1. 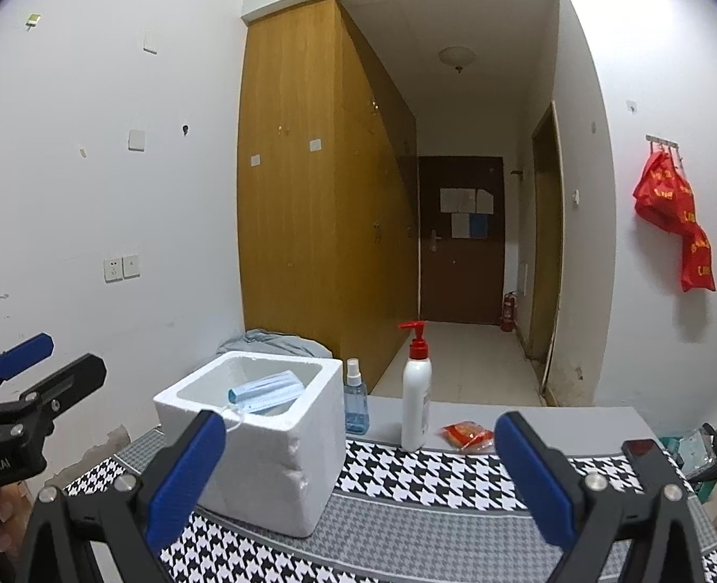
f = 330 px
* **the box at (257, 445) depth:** 26.1 centimetres
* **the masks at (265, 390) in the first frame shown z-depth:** 33.2 centimetres
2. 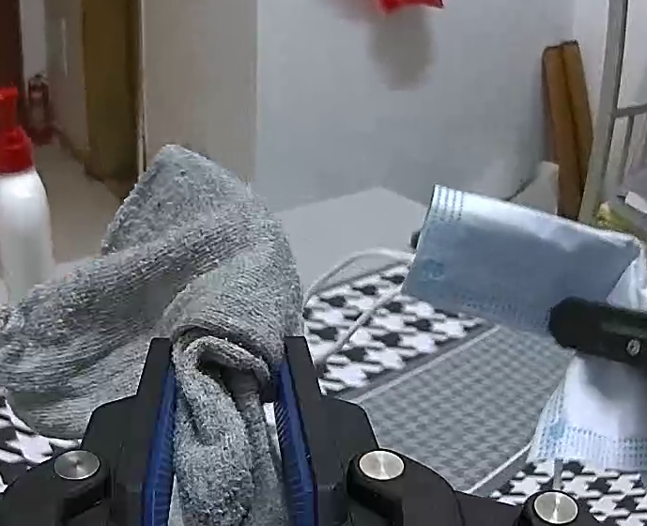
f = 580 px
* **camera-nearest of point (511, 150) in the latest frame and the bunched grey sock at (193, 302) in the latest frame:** The bunched grey sock at (193, 302) in the latest frame
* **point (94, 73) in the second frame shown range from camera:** 255.5 centimetres
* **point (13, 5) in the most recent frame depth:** 301.4 centimetres
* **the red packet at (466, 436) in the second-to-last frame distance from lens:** 44.4 centimetres
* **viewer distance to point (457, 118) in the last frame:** 191.6 centimetres
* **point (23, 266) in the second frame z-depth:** 32.6 centimetres
